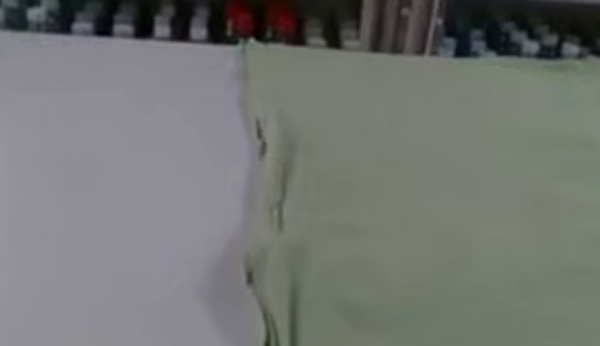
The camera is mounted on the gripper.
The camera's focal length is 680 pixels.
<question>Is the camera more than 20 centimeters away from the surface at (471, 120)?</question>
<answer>yes</answer>
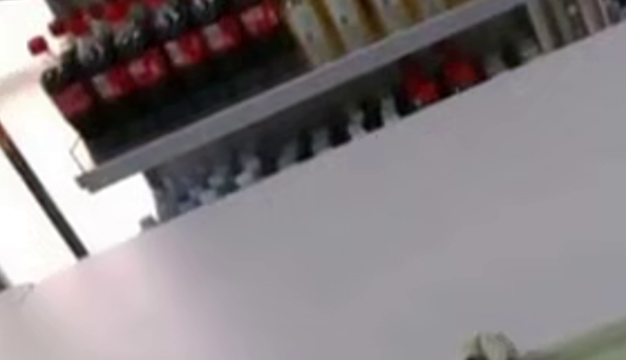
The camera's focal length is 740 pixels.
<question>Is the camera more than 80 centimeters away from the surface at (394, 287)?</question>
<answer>no</answer>
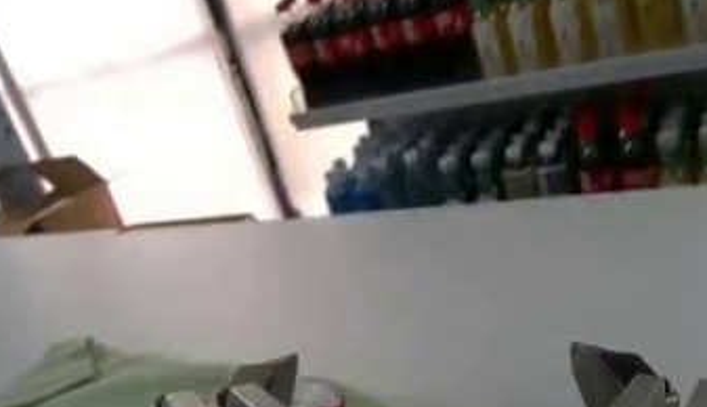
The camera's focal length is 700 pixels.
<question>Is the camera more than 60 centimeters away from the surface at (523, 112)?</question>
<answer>yes</answer>
